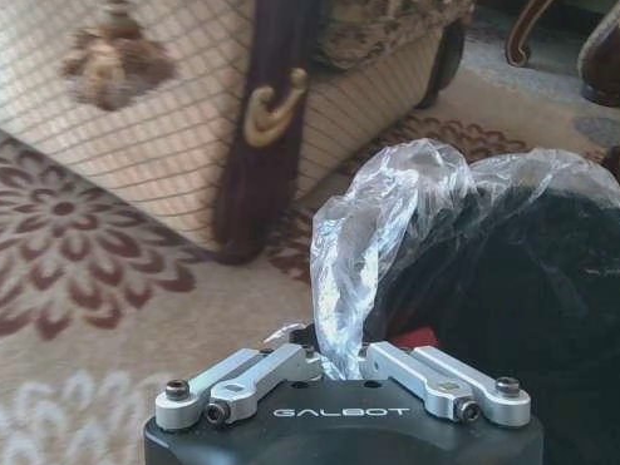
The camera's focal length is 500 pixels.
Question: Quick one: depth of the spot at (330, 135)? Roughly is fine. Tell me briefly.
Answer: About 88cm from the camera.

Question: For the spot at (453, 207) and the spot at (172, 227), which is farther from the camera? Answer in a sentence.
Answer: I'd go with the spot at (172, 227).

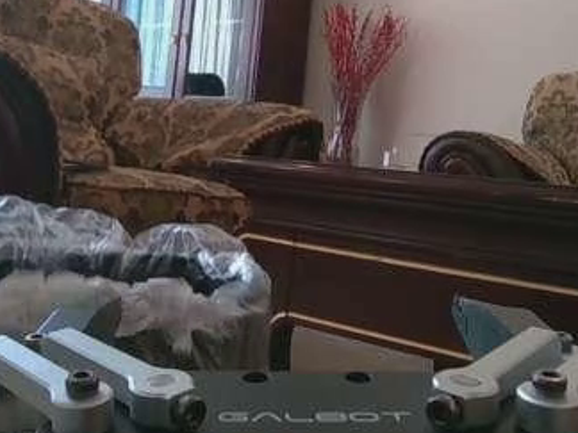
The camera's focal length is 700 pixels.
Question: Quick one: depth of the spot at (498, 113)? Roughly is fine. Tell me briefly.
Answer: About 295cm from the camera.

Question: For the spot at (229, 209) and the spot at (443, 32), which is farther from the camera? Answer in a sentence.
Answer: I'd go with the spot at (443, 32).

